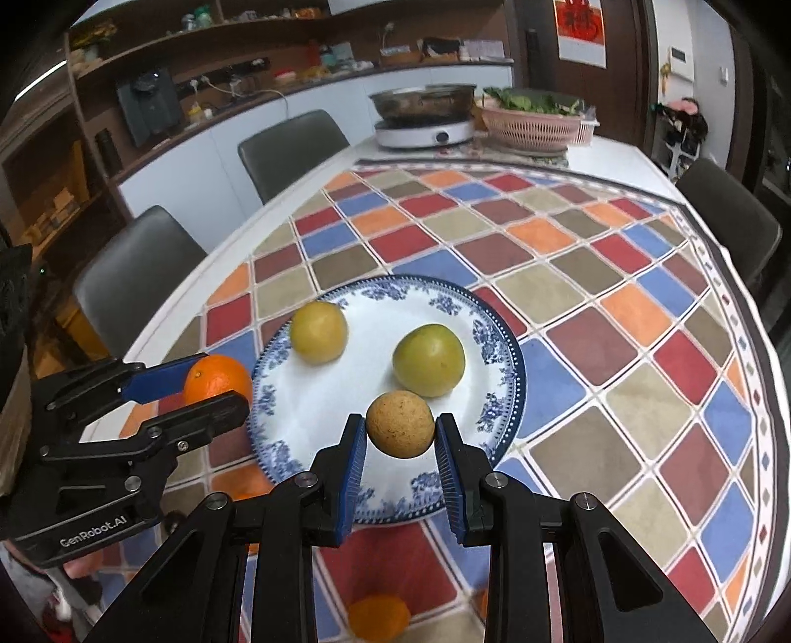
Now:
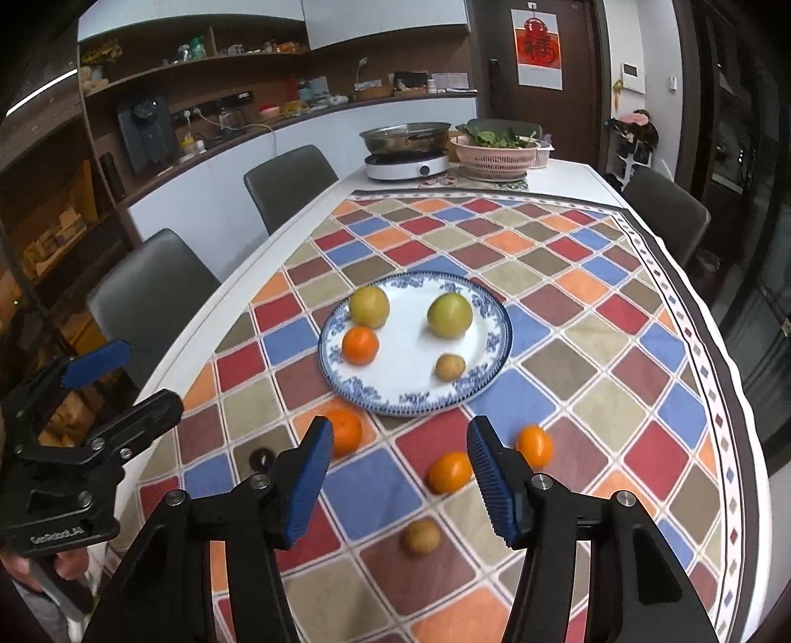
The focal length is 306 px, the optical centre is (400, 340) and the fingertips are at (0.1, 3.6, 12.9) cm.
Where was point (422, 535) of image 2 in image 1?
out of view
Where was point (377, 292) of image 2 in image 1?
[329, 311]
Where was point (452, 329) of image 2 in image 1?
[428, 384]
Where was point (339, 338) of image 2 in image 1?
[277, 373]
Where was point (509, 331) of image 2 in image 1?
[520, 393]
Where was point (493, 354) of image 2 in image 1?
[487, 436]
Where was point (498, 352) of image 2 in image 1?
[496, 433]
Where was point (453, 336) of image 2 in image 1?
[429, 393]
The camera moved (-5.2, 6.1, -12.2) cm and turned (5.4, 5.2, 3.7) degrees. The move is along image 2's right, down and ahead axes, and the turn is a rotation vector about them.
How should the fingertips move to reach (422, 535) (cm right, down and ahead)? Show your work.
Same point in image 1: out of view, so can't triangulate
Depth by eye ≈ 18.4 cm
Right of the camera ≈ 1.6 cm
Down from the camera ≈ 13.8 cm
Offset = (right, down, depth) − fingertips = (1.6, 13.8, 18.4) − (0.1, 3.6, 12.9) = (1.5, 10.2, 5.5) cm
If I closed now, would that point be between the fingertips? no
